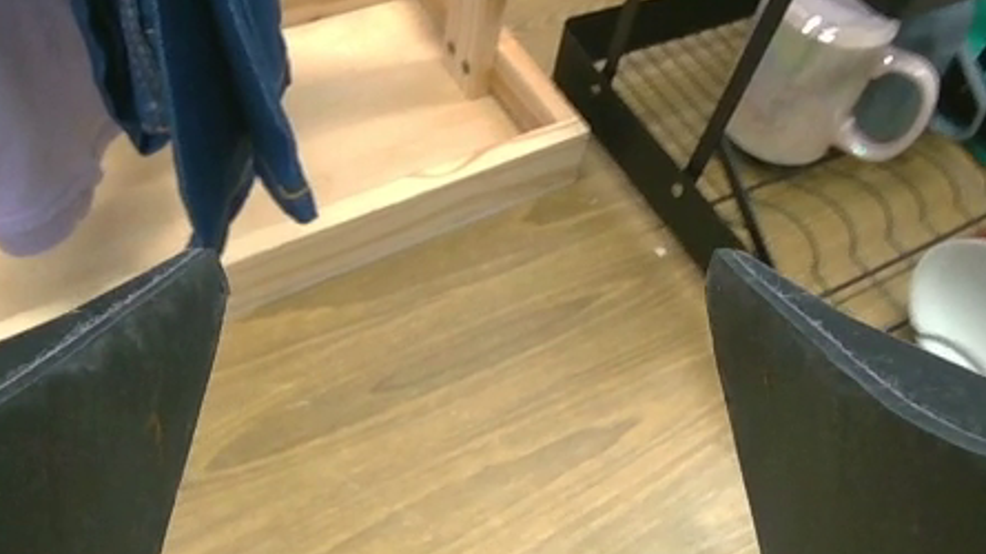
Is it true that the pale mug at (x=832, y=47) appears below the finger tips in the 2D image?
no

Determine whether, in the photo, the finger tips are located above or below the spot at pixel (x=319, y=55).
below

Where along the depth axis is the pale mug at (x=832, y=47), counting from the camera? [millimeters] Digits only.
535

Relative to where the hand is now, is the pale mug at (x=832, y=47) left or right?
right

